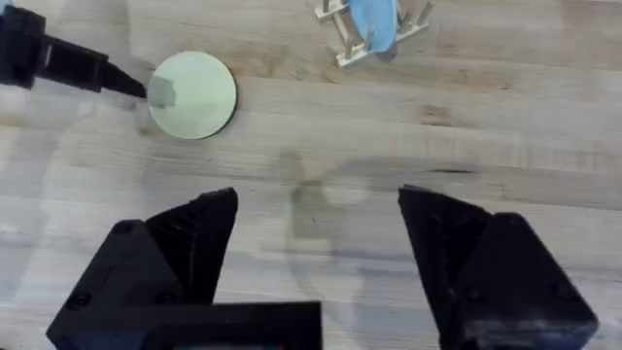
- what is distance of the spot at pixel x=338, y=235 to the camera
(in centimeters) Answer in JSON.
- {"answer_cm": 46.0}
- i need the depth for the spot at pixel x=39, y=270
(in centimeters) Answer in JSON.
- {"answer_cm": 46.1}
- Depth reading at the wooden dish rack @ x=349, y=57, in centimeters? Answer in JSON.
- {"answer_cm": 45.2}
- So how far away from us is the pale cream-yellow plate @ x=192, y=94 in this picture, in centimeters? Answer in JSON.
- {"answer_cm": 46.7}
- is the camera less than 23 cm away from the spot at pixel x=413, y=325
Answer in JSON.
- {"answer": false}
